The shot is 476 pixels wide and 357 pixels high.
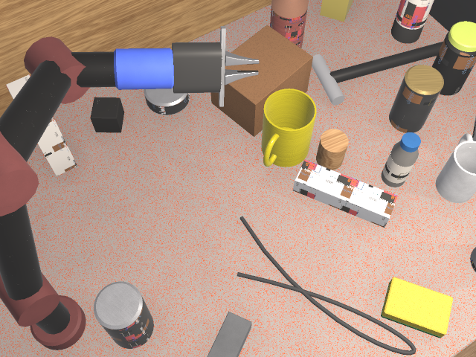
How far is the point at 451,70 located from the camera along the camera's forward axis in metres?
1.00

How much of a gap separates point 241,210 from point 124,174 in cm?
22.0

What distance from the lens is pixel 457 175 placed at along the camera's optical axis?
89.1 centimetres

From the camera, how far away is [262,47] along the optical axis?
997 mm

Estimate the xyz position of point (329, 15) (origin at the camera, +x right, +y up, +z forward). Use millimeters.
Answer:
(196, 346, 1166)

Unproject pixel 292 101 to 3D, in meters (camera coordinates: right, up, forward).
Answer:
(0.095, 0.134, 0.955)

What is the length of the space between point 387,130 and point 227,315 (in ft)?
1.53

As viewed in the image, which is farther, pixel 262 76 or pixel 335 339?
pixel 262 76

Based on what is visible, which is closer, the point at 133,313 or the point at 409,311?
the point at 133,313

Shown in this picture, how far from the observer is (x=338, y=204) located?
0.93 meters

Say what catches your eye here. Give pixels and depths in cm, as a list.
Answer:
- cylinder (332, 149): 93.4 cm

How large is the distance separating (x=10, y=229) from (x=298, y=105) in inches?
21.83

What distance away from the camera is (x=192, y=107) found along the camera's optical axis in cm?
105.3

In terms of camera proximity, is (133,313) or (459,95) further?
(459,95)

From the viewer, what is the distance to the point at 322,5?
115.1 centimetres

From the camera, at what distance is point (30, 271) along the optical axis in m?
0.64

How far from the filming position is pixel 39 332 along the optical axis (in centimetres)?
80.6

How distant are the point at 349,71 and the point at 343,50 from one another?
0.260 ft
